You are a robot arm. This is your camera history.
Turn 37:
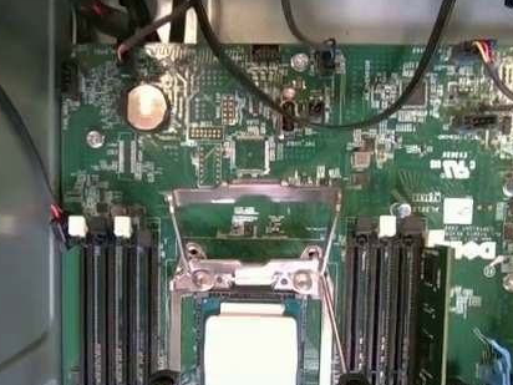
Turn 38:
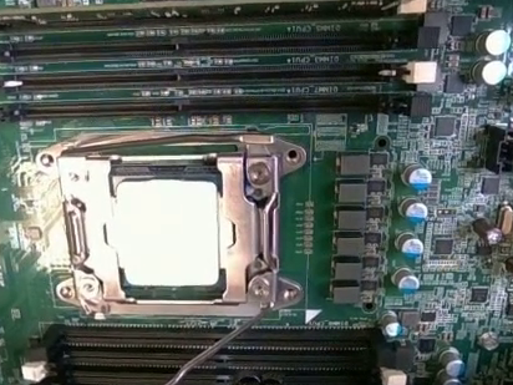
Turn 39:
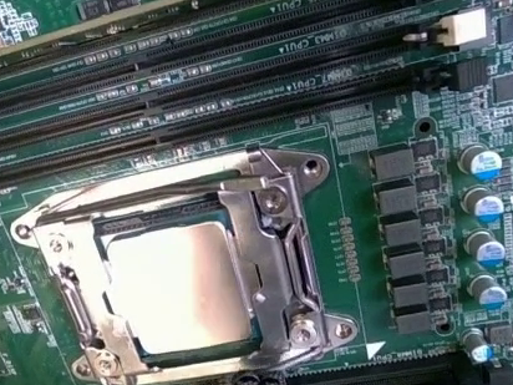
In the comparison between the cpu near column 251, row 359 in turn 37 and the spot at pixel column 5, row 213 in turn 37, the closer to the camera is the spot at pixel column 5, row 213 in turn 37.
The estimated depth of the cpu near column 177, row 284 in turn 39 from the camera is 15.2cm.
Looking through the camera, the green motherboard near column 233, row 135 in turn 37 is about 23.0cm away.
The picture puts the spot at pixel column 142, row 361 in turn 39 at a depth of 16.3cm.
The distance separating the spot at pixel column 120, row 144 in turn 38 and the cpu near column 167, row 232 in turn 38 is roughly 4.0cm.
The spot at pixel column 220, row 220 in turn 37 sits 22.9cm from the camera.
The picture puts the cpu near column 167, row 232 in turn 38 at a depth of 18.7cm.
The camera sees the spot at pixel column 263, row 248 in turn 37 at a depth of 22.9cm.
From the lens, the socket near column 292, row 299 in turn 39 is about 15.5cm away.
